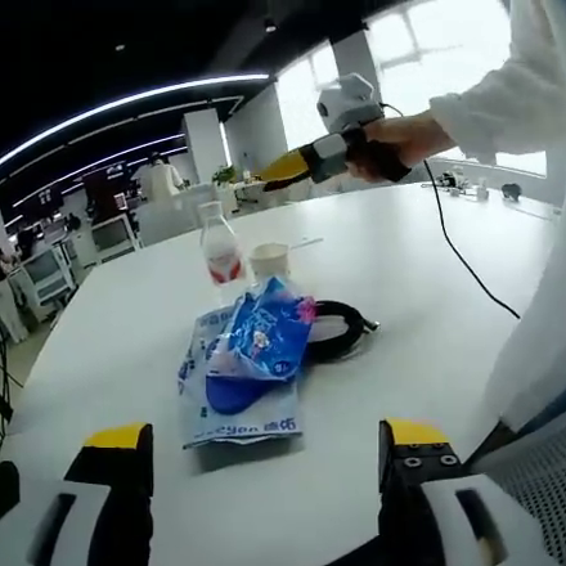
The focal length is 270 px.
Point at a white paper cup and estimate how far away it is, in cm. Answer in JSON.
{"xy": [270, 260], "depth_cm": 39.1}
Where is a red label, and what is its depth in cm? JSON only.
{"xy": [224, 273], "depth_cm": 37.9}
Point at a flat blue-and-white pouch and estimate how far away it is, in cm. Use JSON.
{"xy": [239, 412], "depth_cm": 25.2}
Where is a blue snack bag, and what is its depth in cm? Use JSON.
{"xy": [261, 338], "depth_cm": 29.3}
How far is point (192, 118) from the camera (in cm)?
480.1
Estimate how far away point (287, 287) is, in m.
0.341
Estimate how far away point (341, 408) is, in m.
0.237
